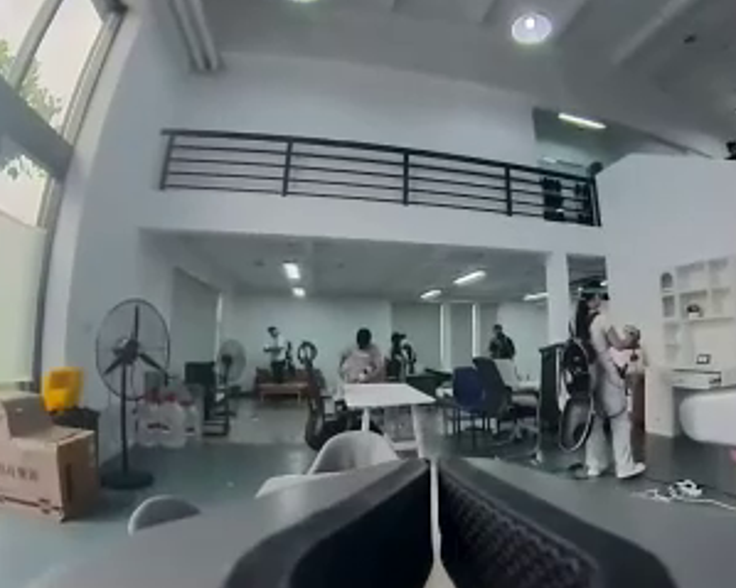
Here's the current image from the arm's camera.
I need to know which is nearer the camera, point x=230, y=55 or point x=200, y=316.
Answer: point x=230, y=55
Measure point x=230, y=55 to point x=532, y=183, straight line.
Answer: around 14.5 feet
Checking: how far is point x=200, y=316 from point x=311, y=25?
Answer: around 16.2 feet
Would you say point x=432, y=348 lies more than 57 feet from where the camera is? Reply YES or NO.
Answer: NO
How far into the scene is point x=532, y=183, counting from the camera?
Answer: around 14.9 feet
Point x=311, y=25 — depth?
Answer: around 14.3 feet
